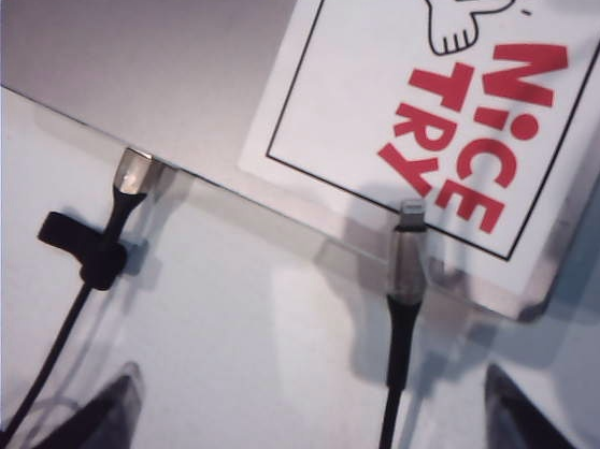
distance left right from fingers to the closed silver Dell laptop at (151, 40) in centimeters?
6.1 centimetres left, more or less.

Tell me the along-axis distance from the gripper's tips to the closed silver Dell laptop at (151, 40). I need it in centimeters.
Around 10.6 centimetres forward.

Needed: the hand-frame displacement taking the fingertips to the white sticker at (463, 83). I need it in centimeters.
3.8 centimetres right, 4.2 centimetres up and 6.2 centimetres forward in the hand's frame.

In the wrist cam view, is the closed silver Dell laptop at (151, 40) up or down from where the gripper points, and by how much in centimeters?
The closed silver Dell laptop at (151, 40) is 4.4 centimetres up.

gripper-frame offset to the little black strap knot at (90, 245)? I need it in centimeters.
The hand-frame displacement from the fingertips to the little black strap knot at (90, 245) is 9.4 centimetres left, 3.2 centimetres down and 9.2 centimetres forward.

